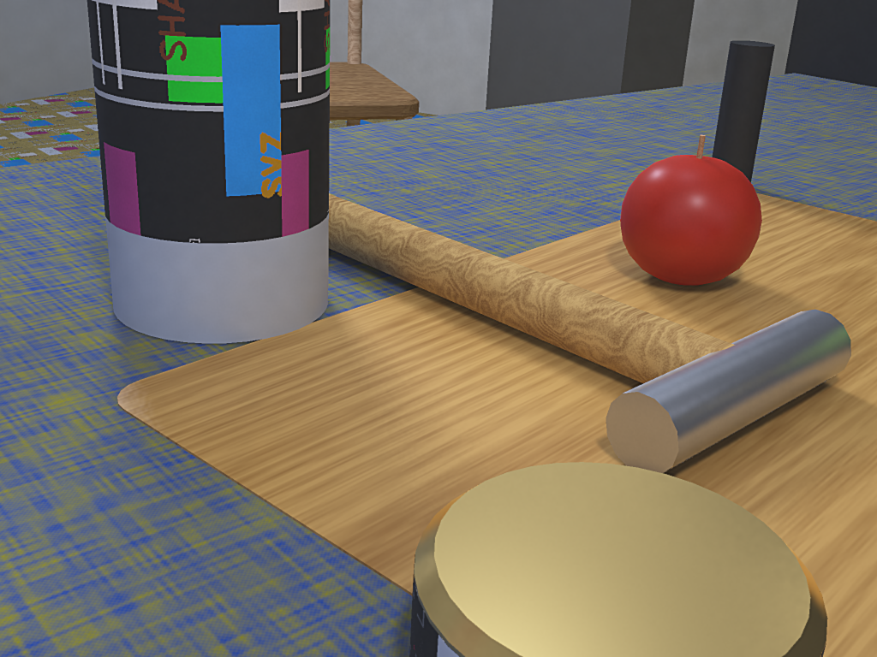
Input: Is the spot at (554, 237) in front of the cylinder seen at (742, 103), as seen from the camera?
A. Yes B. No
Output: A
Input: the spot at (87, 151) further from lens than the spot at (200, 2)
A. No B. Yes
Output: B
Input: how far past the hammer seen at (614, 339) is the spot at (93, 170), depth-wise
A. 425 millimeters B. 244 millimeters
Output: B
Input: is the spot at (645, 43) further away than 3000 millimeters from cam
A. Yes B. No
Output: B
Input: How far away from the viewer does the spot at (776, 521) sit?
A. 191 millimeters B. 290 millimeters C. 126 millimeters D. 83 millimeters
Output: B
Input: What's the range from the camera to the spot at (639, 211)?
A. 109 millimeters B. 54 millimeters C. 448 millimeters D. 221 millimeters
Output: C
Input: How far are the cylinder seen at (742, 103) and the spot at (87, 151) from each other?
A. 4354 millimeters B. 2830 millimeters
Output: B
